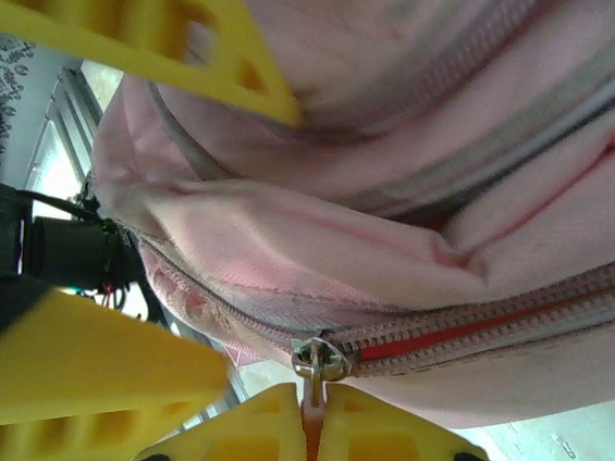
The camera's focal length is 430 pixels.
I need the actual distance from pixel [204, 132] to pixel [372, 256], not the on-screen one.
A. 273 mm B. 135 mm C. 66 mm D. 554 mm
C
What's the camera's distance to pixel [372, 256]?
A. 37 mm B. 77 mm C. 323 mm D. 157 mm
B
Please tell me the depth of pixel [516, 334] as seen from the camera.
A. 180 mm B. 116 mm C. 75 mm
C
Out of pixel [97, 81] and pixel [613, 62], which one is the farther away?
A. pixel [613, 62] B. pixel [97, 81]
B
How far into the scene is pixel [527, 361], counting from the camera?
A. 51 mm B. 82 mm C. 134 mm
B
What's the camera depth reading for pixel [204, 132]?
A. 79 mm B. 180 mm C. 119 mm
C
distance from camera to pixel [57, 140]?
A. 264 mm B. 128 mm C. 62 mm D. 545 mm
D
